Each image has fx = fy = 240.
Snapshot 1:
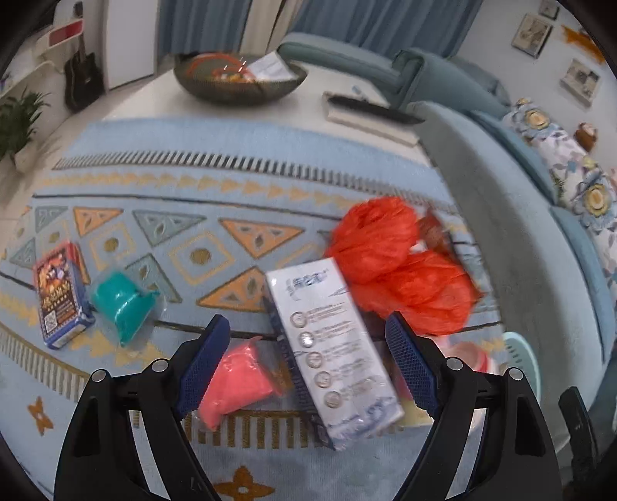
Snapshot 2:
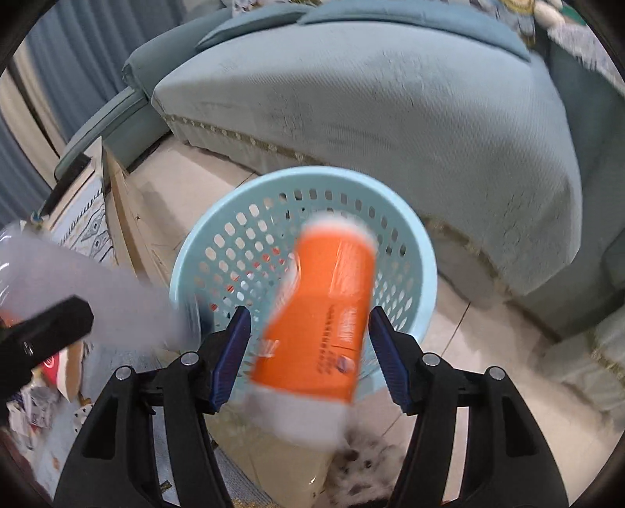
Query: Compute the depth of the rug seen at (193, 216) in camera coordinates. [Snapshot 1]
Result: I'd estimate 21.6 cm.
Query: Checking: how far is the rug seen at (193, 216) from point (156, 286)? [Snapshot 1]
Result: Straight line: 8.1 cm.
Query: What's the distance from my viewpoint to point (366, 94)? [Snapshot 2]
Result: Roughly 27.9 cm.
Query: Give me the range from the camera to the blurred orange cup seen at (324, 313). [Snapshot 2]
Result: Estimated at 11.3 cm.
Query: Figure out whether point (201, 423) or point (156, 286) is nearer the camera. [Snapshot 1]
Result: Going with point (201, 423).
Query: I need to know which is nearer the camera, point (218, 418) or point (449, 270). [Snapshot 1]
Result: That's point (218, 418).
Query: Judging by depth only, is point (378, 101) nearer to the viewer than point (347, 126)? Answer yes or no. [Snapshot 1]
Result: No.
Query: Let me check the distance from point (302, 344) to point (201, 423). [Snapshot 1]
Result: Best guess: 9.8 cm.
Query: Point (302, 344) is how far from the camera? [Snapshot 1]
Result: About 14.1 cm from the camera.
